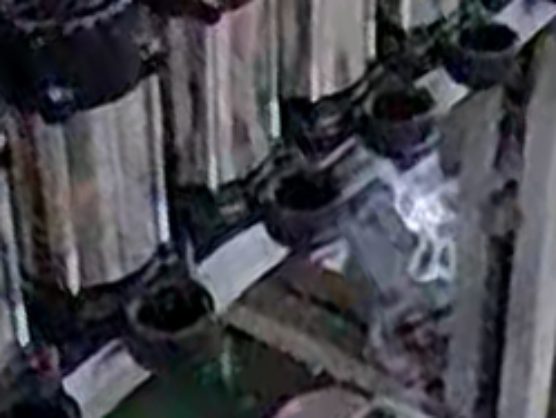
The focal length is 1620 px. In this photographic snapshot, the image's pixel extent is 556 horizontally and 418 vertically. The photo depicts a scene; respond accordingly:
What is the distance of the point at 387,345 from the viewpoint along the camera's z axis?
1884mm

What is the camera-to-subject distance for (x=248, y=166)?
3.544 feet

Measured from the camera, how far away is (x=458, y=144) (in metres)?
1.613

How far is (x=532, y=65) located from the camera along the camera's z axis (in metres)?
1.496

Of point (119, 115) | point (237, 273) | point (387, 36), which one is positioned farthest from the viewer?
point (387, 36)

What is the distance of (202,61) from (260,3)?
60mm

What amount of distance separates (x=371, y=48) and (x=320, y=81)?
0.206 feet

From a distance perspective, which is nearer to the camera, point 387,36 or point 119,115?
point 119,115

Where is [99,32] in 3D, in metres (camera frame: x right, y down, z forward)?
(-0.101, -0.100, 0.914)

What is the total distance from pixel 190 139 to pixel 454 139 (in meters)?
0.594

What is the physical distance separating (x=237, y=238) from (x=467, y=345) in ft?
2.396

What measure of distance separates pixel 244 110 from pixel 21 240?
19.7 cm

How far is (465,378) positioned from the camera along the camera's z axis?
5.831 feet

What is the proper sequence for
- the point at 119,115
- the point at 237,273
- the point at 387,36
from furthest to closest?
the point at 387,36
the point at 237,273
the point at 119,115

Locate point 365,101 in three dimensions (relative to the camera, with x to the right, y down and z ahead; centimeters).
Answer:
(6.3, -7.8, 116.9)

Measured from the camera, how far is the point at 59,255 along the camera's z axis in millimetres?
958

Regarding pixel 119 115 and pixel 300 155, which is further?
pixel 300 155

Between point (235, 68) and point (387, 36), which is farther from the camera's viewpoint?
point (387, 36)

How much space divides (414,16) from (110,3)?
39.0 cm

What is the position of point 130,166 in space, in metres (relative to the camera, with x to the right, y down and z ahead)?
(-0.089, -0.026, 0.975)

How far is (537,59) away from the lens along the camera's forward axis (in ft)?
4.901

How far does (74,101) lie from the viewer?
924 millimetres

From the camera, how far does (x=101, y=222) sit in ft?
3.194
